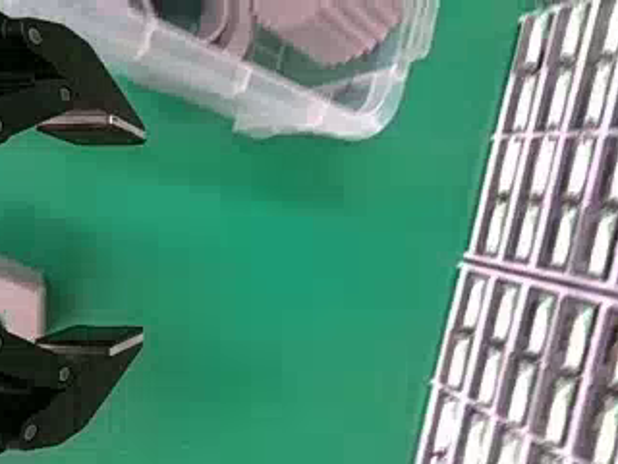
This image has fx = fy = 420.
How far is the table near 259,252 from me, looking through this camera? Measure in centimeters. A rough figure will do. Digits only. 39
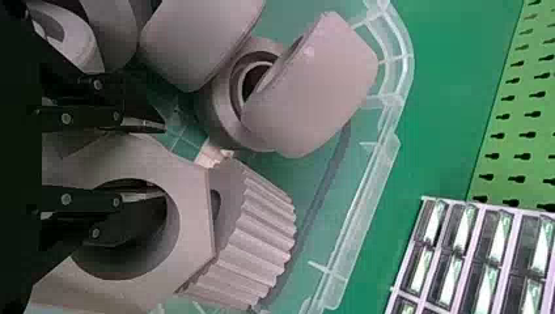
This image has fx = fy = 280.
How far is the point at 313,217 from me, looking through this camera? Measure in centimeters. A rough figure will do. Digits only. 21
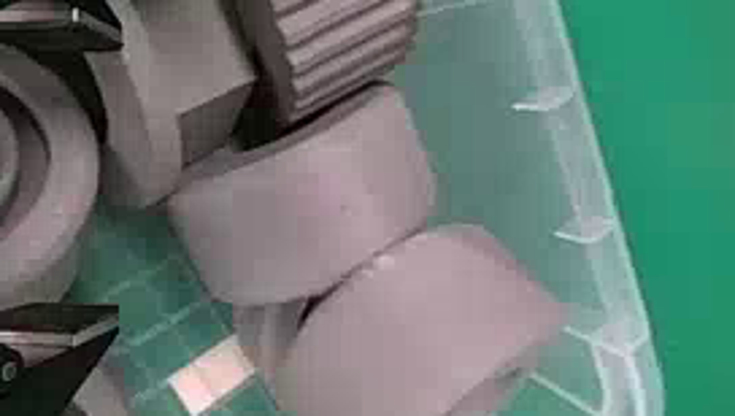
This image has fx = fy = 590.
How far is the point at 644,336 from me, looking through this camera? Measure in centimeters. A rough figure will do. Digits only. 20
